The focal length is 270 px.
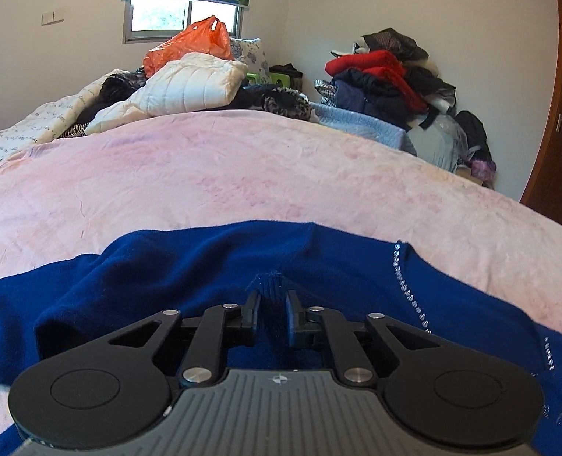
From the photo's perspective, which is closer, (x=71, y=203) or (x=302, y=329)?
(x=302, y=329)

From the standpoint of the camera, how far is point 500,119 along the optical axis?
1.485 m

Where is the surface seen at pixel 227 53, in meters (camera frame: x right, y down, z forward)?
(-0.201, -0.660, 0.868)

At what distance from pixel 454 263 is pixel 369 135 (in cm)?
63.2

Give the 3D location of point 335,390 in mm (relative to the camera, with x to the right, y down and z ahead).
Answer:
(12, 35, 51)

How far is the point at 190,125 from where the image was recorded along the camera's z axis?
1.803 feet

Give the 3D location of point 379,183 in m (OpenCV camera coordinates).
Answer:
(0.152, -0.069, 0.402)

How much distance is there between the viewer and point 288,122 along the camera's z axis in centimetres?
64.3

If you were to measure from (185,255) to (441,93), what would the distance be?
1.994 meters

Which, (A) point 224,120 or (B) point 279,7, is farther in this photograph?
(B) point 279,7

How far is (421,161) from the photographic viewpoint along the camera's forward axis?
547 mm

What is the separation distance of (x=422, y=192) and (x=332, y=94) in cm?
139.1

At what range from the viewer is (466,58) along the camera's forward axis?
4.785 feet

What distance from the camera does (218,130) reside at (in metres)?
0.530

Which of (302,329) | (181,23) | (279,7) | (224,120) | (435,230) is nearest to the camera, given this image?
(302,329)

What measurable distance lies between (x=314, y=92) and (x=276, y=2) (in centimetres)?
113.5

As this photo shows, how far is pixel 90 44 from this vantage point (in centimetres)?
125.4

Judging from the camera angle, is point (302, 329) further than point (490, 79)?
No

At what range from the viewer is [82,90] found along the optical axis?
72.1 cm

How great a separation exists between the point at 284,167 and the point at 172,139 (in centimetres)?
23.7

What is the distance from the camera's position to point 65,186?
310mm

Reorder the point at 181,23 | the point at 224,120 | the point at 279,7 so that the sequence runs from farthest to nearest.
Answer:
the point at 279,7 → the point at 181,23 → the point at 224,120

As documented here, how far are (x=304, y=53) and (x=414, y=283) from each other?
9.244ft
